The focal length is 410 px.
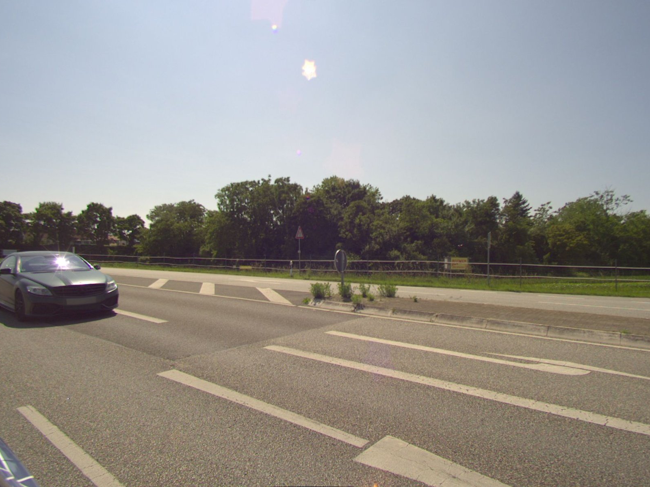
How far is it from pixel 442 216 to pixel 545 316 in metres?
61.2

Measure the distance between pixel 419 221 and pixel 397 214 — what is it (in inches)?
409

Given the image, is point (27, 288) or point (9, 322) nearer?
point (9, 322)

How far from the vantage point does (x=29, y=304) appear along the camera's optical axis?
9.01 metres

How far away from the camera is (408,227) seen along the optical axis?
5759 centimetres

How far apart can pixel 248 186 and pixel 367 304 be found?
59120 mm

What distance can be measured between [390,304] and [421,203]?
202 feet

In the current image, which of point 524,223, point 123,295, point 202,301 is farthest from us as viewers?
point 524,223

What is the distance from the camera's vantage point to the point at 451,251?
190ft

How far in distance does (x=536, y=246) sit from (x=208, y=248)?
195 feet

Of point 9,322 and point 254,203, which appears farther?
point 254,203

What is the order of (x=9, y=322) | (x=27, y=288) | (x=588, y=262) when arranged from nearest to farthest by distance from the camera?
(x=9, y=322) → (x=27, y=288) → (x=588, y=262)

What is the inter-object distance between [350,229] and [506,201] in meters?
29.0

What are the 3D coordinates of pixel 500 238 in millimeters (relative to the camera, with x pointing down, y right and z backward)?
(-839, 29842, -69840)

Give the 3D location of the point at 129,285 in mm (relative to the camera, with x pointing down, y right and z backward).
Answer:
(1687, -8157, -16699)

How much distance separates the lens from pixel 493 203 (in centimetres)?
6428

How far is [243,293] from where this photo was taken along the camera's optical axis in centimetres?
1336

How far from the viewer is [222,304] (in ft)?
35.5

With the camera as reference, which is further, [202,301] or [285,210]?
[285,210]

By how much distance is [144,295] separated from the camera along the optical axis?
12.8 meters

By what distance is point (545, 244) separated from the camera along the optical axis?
7068cm

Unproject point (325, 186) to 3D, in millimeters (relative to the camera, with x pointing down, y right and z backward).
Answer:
(-10205, 95, -74687)

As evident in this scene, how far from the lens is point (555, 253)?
70.2 m
